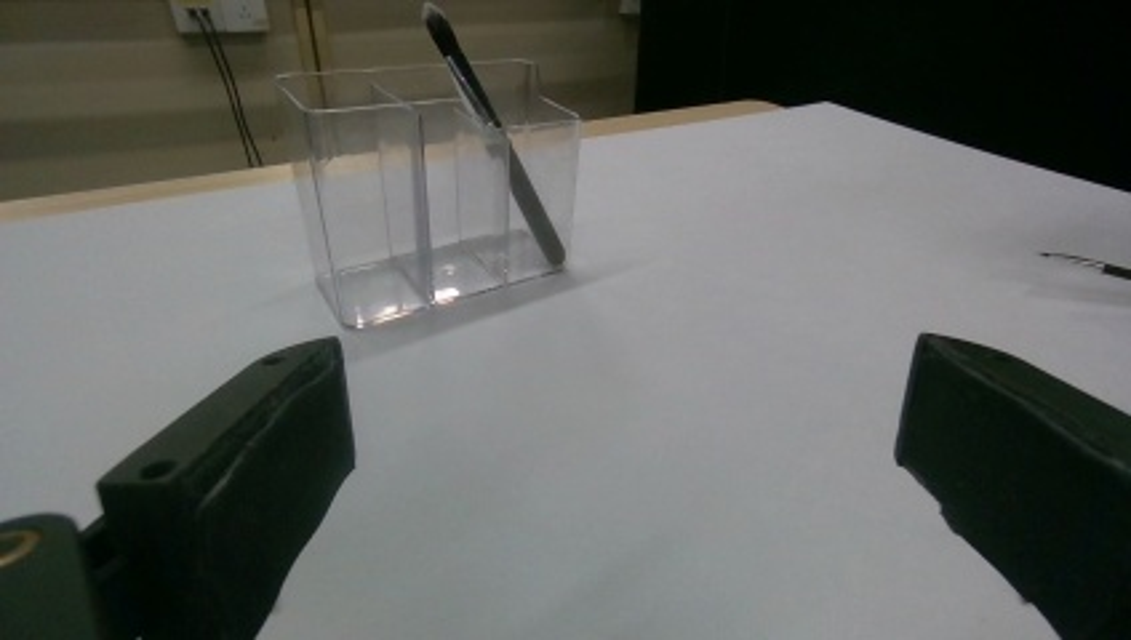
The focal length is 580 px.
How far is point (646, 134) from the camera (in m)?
0.543
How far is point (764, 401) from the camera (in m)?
0.250
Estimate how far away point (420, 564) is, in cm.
17.8
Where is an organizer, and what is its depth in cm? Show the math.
Location: (417, 230)
Endpoints: (421, 66), (463, 297)
Size in the image = √((463 − 421)² + (297 − 66)²) = 235 px
Real size ≈ 11.3 cm
Depth = focal length × real size / size in the image = 580 × 11.3 / 235 = 27.9 cm
